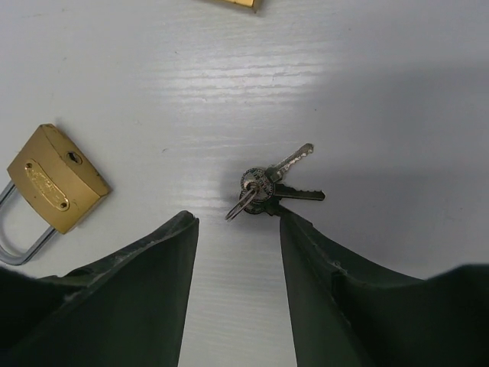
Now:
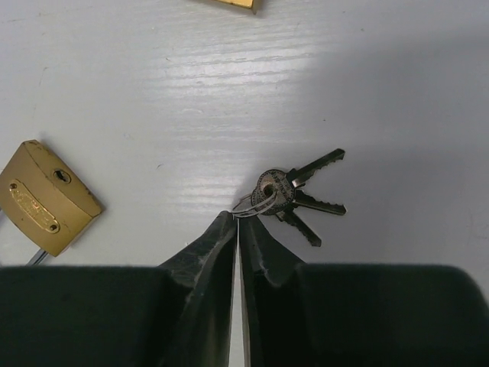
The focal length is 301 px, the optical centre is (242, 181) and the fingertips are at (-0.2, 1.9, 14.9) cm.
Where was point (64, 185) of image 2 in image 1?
[76, 166]
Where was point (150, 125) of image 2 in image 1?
[157, 113]
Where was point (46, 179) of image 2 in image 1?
[60, 159]
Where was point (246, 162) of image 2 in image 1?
[240, 154]
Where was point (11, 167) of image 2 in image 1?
[28, 148]
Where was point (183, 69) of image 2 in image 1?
[190, 62]
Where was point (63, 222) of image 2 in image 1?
[73, 200]
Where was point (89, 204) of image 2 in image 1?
[97, 184]
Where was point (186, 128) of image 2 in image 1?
[190, 116]
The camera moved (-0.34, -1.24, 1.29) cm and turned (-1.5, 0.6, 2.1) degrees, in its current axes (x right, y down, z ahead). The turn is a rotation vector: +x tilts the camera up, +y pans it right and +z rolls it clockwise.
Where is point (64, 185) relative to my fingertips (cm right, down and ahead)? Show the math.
Match in image 1: (76, 166)
Lens distortion: small
With the camera's turn undone = (76, 166) rotated by (1.5, -0.6, -2.1) degrees = (71, 164)
Disparity in y = 164 - 185 = -21 px
Pixels from centre = 164 - 181 = -17 px
Depth = (focal length · move down - pixels from centre · move ahead) / disparity = (301 · (-1.24) - (-17) · 1.29) / (-21) = (-373.24 - (-21.93)) / (-21) = -351.31 / (-21) = 16.7 cm
Right of the camera = (x - centre x) · depth / focal length = (64 - 242) · 16.7 / 301 = -9.9 cm
Down from the camera = (y - centre y) · depth / focal length = (185 - 181) · 16.7 / 301 = 0.2 cm
From the fingertips = (right, down, depth) - fingertips = (-9.9, 0.2, 16.7) - (-0.2, 1.9, 14.9) = (-9.7, -1.7, 1.8) cm
Between the fingers? no
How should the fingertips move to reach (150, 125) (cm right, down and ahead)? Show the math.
Match in image 1: (157, 113)
Lens distortion: small
With the camera's turn undone = (157, 113) rotated by (1.5, -0.6, -2.1) degrees = (150, 108)
Disparity in y = 108 - 125 = -17 px
Pixels from centre = 108 - 181 = -73 px
Depth = (focal length · move down - pixels from centre · move ahead) / disparity = (301 · (-1.24) - (-73) · 1.29) / (-17) = (-373.24 - (-94.17)) / (-17) = -279.07 / (-17) = 16.4 cm
Right of the camera = (x - centre x) · depth / focal length = (150 - 242) · 16.4 / 301 = -5.0 cm
Down from the camera = (y - centre y) · depth / focal length = (125 - 181) · 16.4 / 301 = -3.1 cm
From the fingertips = (right, down, depth) - fingertips = (-5.0, -3.1, 16.4) - (-0.2, 1.9, 14.9) = (-4.8, -5.0, 1.5) cm
Between the fingers? no
